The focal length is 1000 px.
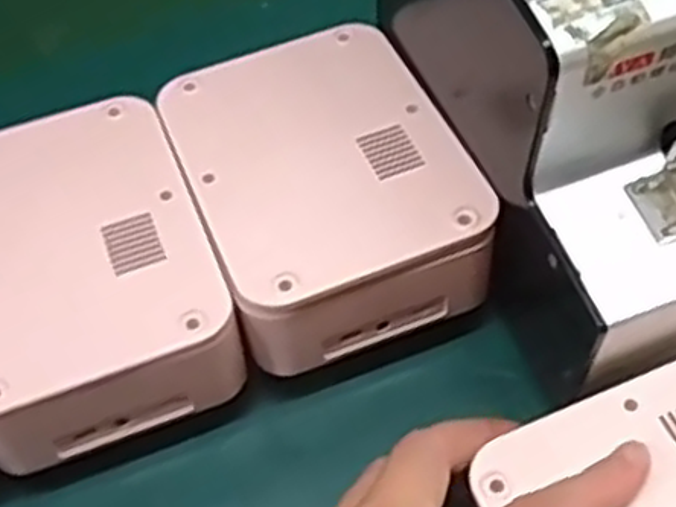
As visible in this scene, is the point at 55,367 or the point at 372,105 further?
the point at 372,105

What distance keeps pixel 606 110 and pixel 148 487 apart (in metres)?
0.22

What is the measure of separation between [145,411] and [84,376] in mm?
32

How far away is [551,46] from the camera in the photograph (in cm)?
28.2

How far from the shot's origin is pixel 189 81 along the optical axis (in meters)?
0.41

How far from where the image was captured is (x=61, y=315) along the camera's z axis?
34.2 centimetres

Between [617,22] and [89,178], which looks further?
[89,178]

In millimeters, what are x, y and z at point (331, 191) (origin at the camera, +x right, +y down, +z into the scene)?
(-2, -23, 364)

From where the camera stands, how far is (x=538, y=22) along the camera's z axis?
0.28 m

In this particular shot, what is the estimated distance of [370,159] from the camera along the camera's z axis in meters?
0.37

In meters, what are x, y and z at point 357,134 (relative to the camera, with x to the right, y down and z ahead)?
(0.007, -0.045, 0.381)

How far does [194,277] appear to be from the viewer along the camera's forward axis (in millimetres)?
347

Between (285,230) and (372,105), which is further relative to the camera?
(372,105)

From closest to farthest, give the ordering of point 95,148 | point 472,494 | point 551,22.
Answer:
1. point 551,22
2. point 472,494
3. point 95,148

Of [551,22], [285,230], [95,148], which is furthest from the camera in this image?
[95,148]

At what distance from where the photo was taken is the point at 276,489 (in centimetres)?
37.6

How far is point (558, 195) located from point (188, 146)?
0.14 metres

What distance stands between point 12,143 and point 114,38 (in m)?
0.13

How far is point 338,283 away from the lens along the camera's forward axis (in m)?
0.34

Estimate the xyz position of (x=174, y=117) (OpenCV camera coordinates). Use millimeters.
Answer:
(-64, -53, 395)

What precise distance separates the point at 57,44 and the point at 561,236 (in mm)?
295

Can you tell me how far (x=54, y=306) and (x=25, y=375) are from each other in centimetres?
2.7

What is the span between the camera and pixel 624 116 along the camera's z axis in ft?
1.13
